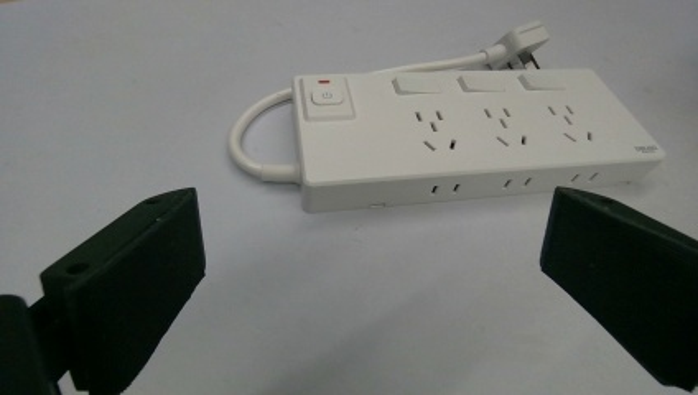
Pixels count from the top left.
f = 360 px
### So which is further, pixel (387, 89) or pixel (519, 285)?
Pixel (387, 89).

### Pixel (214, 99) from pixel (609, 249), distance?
23.0 cm.

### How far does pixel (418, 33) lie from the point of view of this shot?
30.4 cm.

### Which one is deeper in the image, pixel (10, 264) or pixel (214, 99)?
Pixel (214, 99).

